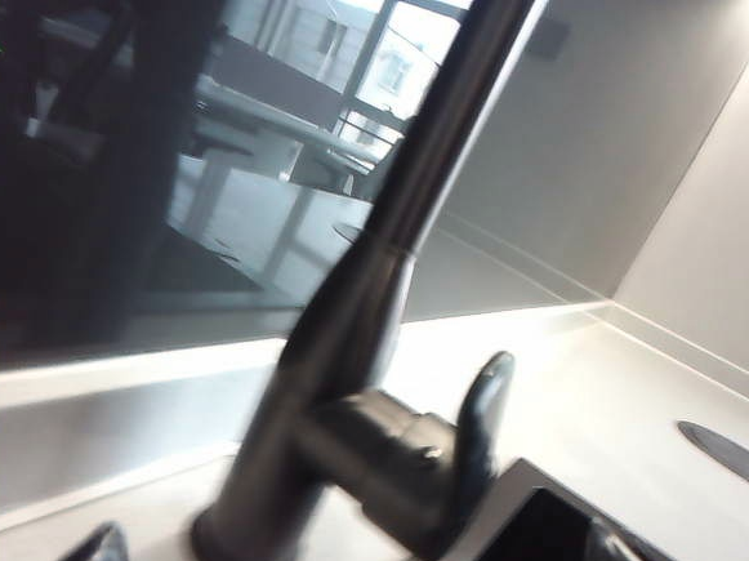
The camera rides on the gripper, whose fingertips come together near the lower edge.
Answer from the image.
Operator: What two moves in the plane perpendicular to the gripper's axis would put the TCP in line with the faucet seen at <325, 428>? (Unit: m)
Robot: 0.022 metres to the left, 0.059 metres down
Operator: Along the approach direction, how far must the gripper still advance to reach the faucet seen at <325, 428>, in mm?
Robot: 98 millimetres
